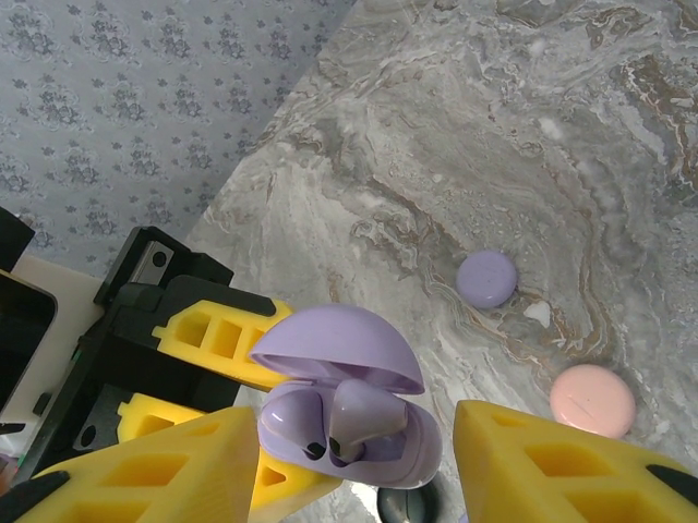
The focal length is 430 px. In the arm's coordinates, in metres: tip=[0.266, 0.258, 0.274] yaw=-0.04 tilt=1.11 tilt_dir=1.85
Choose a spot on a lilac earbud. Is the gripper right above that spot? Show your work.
Lilac earbud: at (366, 413)
Where the gripper would land: (355, 422)
Error right in the picture ≈ 0.005 m
Error up in the picture ≈ 0.000 m
Picture right, in the arm's axes = (cos(yaw), sin(yaw)) = (cos(-0.04), sin(-0.04)) = (0.999, -0.040)
Picture up, in the arm's axes = (-sin(yaw), cos(yaw)) = (0.040, 0.999)
Move = error right × picture right + error up × picture up = 0.005 × (0.999, -0.040) + 0.000 × (0.040, 0.999) = (0.005, 0.000) m
New position = tip + move = (0.266, 0.258) + (0.005, 0.000) = (0.271, 0.258) m
Length of the move = √(0.005² + 0.000²) = 0.005 m
Lined up (within 0.02 m)? 0.005 < 0.02, so yes
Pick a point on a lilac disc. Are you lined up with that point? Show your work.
Lilac disc: at (485, 282)
Where the gripper would land: (355, 422)
Error right in the picture ≈ -0.017 m (measured parallel to the ground, though from here the point appears right of the landing spot)
Error up in the picture ≈ 0.148 m
Picture right, in the arm's axes = (cos(yaw), sin(yaw)) = (cos(-0.04), sin(-0.04)) = (0.999, -0.040)
Picture up, in the arm's axes = (-sin(yaw), cos(yaw)) = (0.040, 0.999)
Move = error right × picture right + error up × picture up = -0.017 × (0.999, -0.040) + 0.148 × (0.040, 0.999) = (-0.011, 0.149) m
New position = tip + move = (0.266, 0.258) + (-0.011, 0.149) = (0.255, 0.407) m
Length of the move = √((-0.011)² + 0.149²) = 0.149 m
Lined up (within 0.02 m)? 0.149 ≥ 0.02, so no
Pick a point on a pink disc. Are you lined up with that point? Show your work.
Pink disc: at (592, 400)
Where the gripper would land: (355, 422)
Error right in the picture ≈ 0.034 m
Error up in the picture ≈ 0.047 m
Picture right, in the arm's axes = (cos(yaw), sin(yaw)) = (cos(-0.04), sin(-0.04)) = (0.999, -0.040)
Picture up, in the arm's axes = (-sin(yaw), cos(yaw)) = (0.040, 0.999)
Move = error right × picture right + error up × picture up = 0.034 × (0.999, -0.040) + 0.047 × (0.040, 0.999) = (0.036, 0.046) m
New position = tip + move = (0.266, 0.258) + (0.036, 0.046) = (0.302, 0.304) m
Length of the move = √(0.036² + 0.046²) = 0.058 m
Lined up (within 0.02 m)? 0.058 ≥ 0.02, so no
